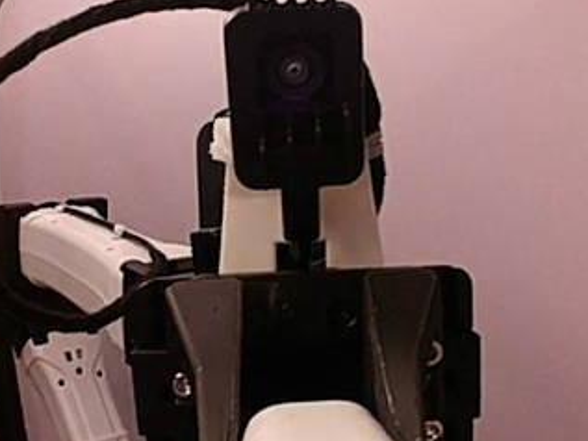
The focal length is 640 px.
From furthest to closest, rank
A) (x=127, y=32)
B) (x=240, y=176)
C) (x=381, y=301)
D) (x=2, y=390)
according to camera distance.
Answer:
(x=2, y=390) > (x=127, y=32) > (x=240, y=176) > (x=381, y=301)

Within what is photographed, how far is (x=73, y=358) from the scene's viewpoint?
478 millimetres

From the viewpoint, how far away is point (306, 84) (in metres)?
0.166

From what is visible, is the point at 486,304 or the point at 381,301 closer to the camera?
the point at 381,301

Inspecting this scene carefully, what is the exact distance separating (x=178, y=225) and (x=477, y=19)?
35.8cm

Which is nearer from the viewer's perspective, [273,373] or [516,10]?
[273,373]

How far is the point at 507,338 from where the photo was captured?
0.600 m

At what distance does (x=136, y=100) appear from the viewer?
0.629 metres

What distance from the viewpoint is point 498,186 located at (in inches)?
23.22

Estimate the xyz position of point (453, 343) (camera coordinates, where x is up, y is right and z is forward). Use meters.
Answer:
(-0.037, 0.048, 0.184)

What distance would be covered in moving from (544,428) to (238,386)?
1.882 feet

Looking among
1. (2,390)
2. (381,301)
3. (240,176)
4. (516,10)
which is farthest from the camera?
(2,390)

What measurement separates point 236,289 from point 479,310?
48.4 cm

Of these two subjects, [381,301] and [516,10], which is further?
[516,10]

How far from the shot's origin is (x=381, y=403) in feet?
0.393

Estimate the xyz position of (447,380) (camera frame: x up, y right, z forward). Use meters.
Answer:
(-0.048, 0.046, 0.183)

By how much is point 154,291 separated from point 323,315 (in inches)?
1.98

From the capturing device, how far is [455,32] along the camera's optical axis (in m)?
0.582

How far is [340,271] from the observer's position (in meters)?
0.174

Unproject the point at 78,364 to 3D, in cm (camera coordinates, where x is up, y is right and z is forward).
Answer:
(-11.2, -17.2, 47.9)

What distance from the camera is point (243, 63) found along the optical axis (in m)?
0.164
